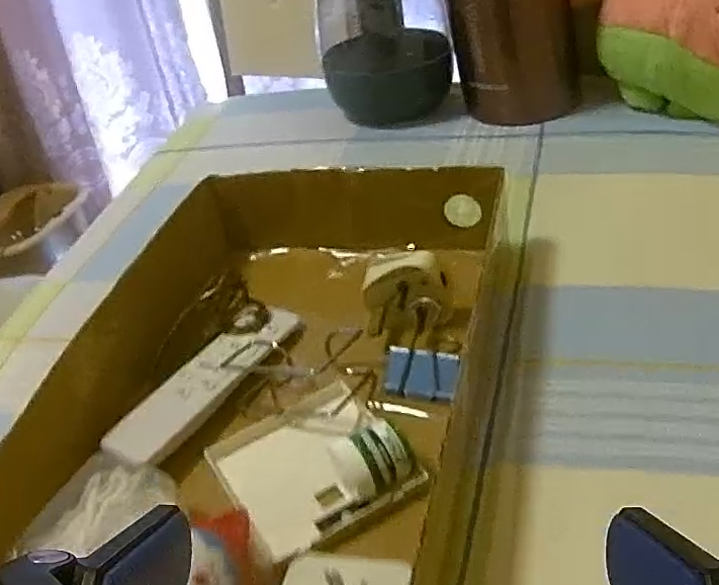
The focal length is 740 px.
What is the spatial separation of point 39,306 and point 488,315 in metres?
0.361

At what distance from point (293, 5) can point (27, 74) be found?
36.85 inches

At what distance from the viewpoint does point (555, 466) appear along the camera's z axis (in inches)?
13.51

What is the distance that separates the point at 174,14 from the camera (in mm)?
1652

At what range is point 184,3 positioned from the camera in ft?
5.349

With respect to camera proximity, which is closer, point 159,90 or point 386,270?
point 386,270

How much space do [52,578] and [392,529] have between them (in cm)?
26.4

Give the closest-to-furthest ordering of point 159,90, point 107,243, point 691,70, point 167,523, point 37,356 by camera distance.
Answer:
1. point 167,523
2. point 37,356
3. point 691,70
4. point 107,243
5. point 159,90

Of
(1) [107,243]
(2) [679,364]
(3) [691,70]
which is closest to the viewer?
(2) [679,364]

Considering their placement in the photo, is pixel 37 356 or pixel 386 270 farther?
pixel 37 356

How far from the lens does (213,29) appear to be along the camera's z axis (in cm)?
149.3

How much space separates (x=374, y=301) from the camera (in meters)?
0.437

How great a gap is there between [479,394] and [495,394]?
1.18 inches

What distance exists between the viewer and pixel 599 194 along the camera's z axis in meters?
0.532

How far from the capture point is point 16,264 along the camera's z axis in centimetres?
177.5

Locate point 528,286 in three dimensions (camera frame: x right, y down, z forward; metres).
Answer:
(0.104, -0.004, 0.460)

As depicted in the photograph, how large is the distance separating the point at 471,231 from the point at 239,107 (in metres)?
0.401

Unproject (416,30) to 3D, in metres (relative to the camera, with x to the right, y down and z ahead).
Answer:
(0.050, -0.242, 0.671)

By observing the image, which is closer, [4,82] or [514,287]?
[514,287]

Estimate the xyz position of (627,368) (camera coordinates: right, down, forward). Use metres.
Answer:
(0.142, 0.040, 0.385)

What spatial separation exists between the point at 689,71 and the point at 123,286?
45.5 centimetres

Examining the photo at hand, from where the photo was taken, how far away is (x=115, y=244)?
60.9 centimetres

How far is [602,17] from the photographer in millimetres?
605
